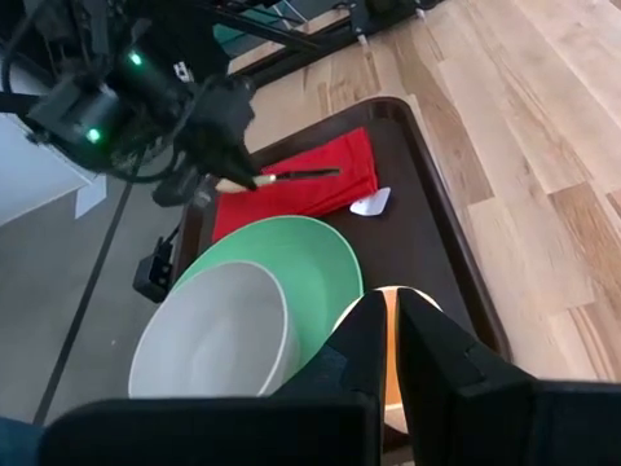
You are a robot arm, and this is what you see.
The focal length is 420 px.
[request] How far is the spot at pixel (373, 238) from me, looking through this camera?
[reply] Roughly 17.9 in
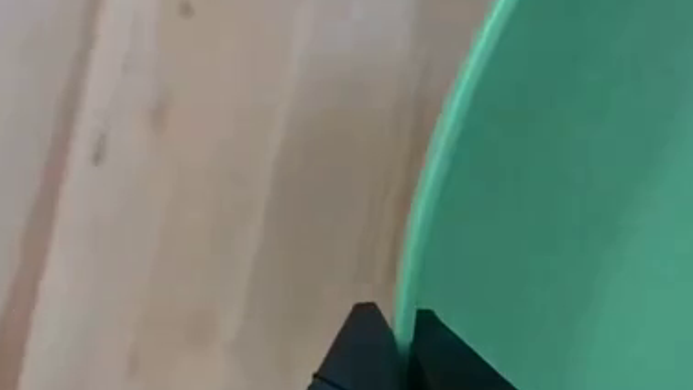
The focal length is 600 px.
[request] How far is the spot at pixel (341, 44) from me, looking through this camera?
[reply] Roughly 11.3 in
